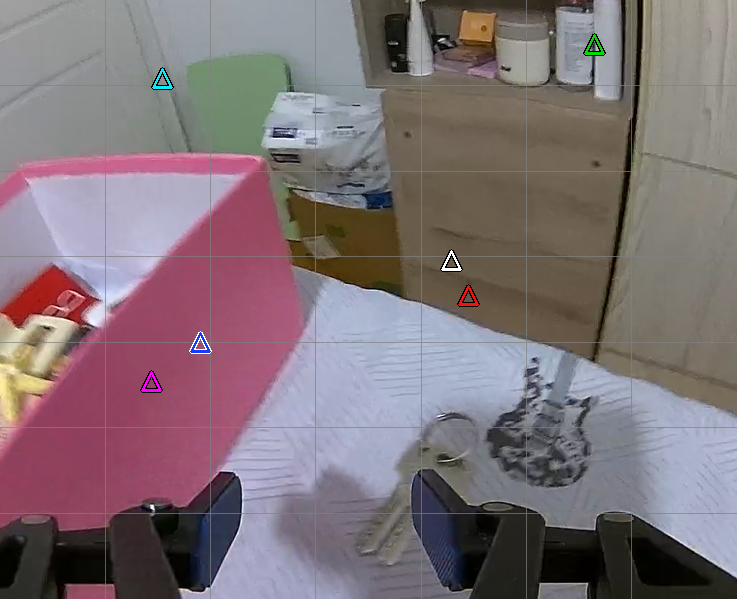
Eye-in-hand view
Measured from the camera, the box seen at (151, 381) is 19.0 centimetres away.
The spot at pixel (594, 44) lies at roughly 80.7 centimetres from the camera.
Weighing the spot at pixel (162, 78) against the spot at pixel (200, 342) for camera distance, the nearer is the spot at pixel (200, 342).
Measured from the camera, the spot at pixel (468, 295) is 119.0 centimetres away.
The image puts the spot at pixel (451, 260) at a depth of 115.7 centimetres.
